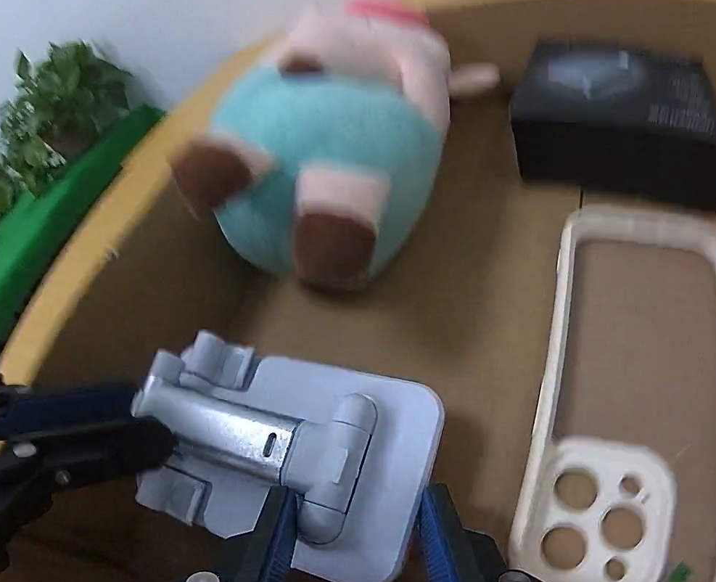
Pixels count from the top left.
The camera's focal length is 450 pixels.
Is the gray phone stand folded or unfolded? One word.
Folded
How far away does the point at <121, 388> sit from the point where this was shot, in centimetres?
14.4
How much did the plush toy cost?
The photo doesn't show the toy's price, so I can't tell.
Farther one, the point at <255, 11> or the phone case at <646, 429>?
point at <255, 11>
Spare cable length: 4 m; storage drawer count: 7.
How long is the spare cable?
4 m
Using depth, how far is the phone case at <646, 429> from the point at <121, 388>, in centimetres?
18.2
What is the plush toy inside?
A cardboard box
